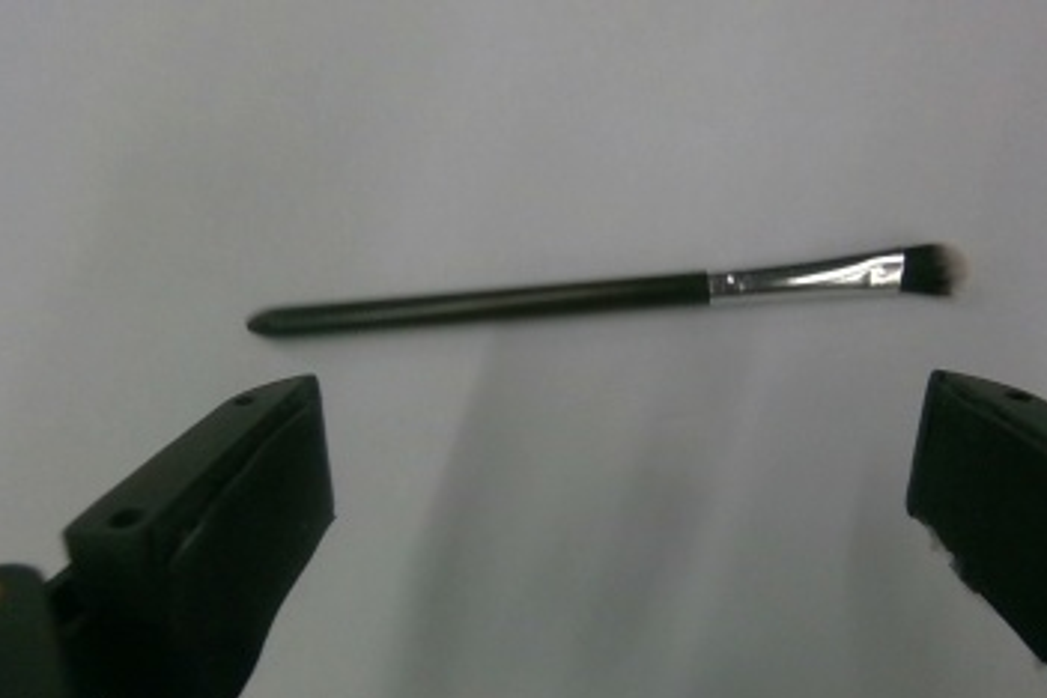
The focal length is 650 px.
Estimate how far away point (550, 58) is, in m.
0.152
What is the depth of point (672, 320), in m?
0.144
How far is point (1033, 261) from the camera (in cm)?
14.0
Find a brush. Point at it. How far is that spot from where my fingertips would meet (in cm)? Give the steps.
Where the fingertips would meet: pixel (611, 401), depth ≈ 11.4 cm
Brush: pixel (917, 269), depth ≈ 14.1 cm
Forward = object depth - fingertip depth = 14.1 - 11.4 = 2.7 cm
Right of the fingertips ≈ 6.9 cm
Down from the fingertips ≈ -2.7 cm
Total distance = sqrt(forward^2 + right^2 + down^2) = sqrt(2.7^2 + 6.9^2 + (-2.7)^2) = 7.9 cm
